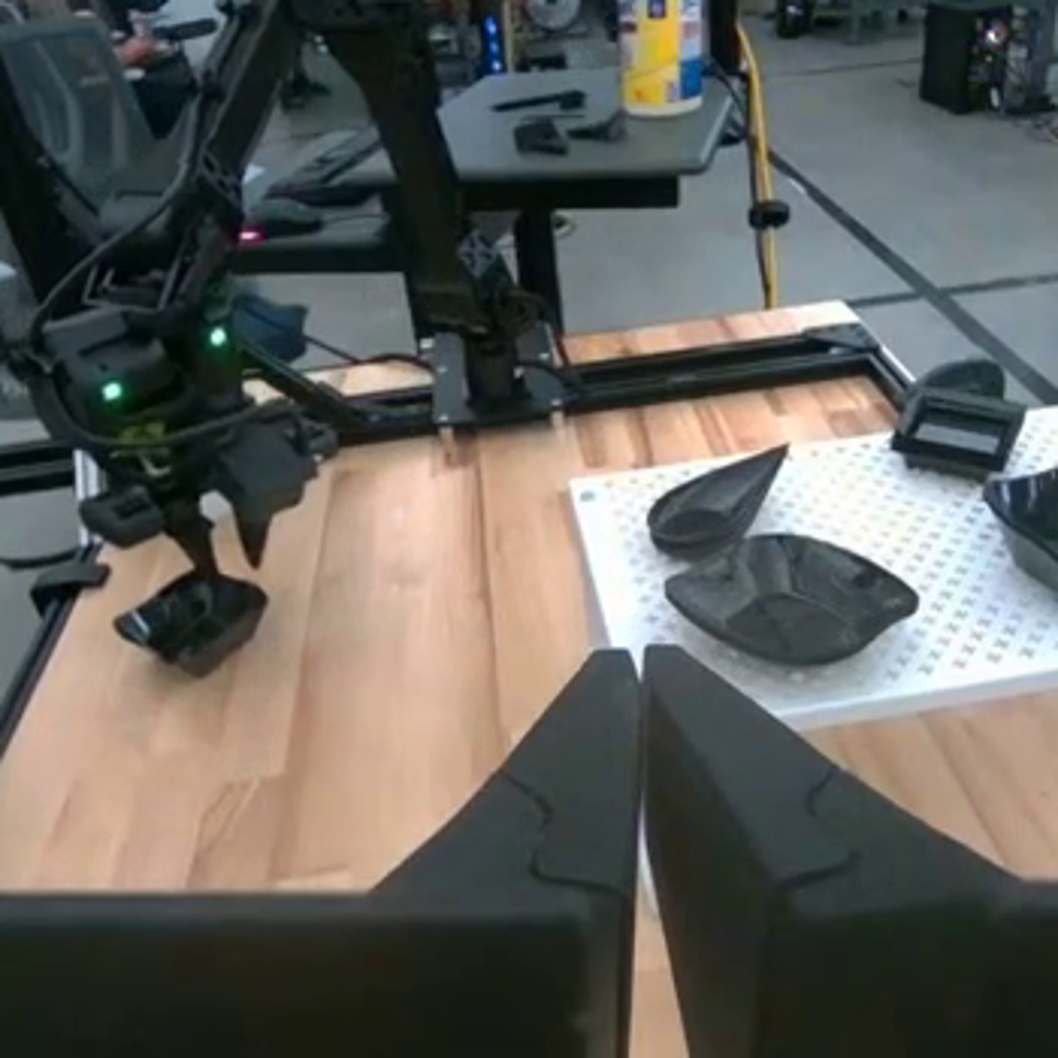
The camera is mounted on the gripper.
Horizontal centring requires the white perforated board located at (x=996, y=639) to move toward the left.
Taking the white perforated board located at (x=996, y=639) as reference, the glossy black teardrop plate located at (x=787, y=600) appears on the left side in the photo.
